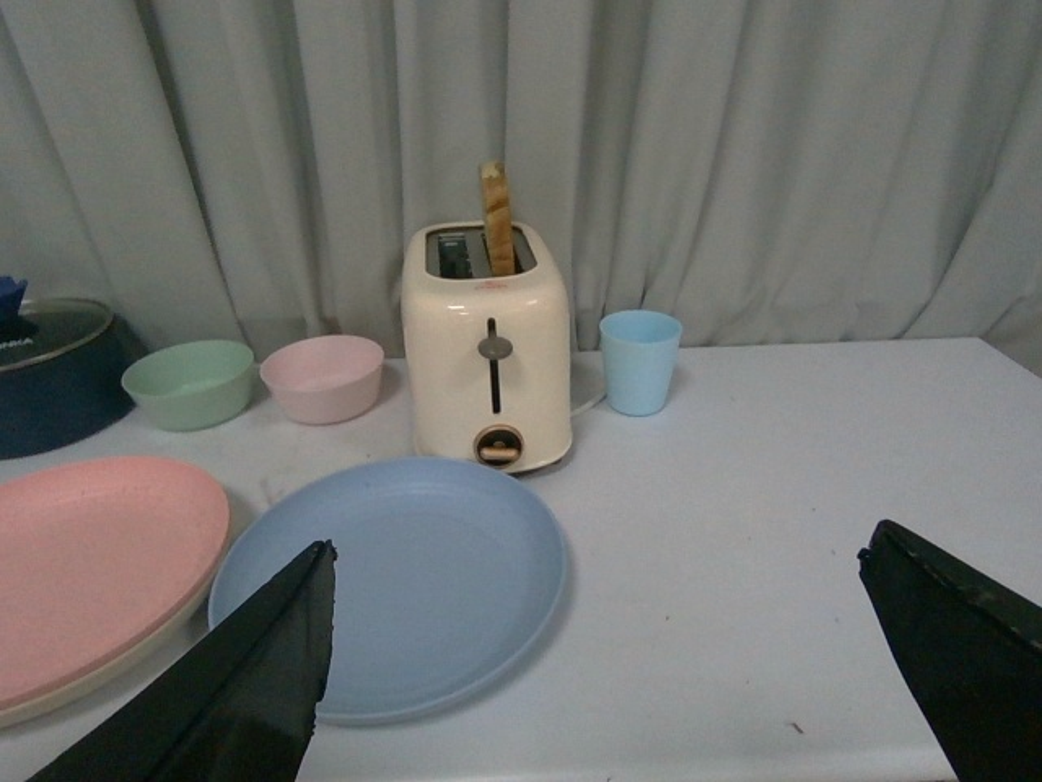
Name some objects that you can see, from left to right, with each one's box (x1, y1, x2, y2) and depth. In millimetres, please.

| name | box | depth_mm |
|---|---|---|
| pink plate | [0, 456, 230, 727] | 466 |
| gray curtain | [0, 0, 1042, 373] | 600 |
| dark blue pot | [0, 300, 143, 459] | 580 |
| green bowl | [122, 340, 256, 432] | 688 |
| blue plate | [208, 458, 568, 725] | 454 |
| pink bowl | [260, 336, 384, 425] | 691 |
| cream toaster | [402, 222, 571, 472] | 459 |
| bread slice | [480, 161, 514, 277] | 522 |
| light blue cup | [599, 310, 682, 415] | 590 |

